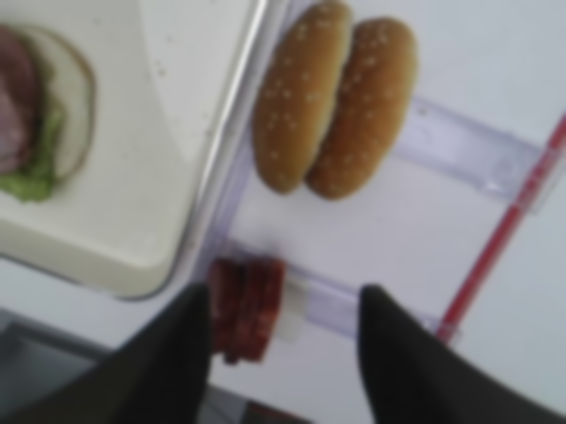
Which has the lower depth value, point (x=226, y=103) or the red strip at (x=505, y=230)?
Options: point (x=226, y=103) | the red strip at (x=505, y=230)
point (x=226, y=103)
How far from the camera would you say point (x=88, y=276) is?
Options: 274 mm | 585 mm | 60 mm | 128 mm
274 mm
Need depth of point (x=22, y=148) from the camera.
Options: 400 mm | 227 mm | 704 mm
227 mm
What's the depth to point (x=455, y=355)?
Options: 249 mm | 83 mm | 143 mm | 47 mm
83 mm
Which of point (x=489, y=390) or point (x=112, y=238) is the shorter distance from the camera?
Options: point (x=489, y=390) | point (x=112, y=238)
point (x=489, y=390)
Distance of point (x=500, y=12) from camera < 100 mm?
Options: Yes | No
No
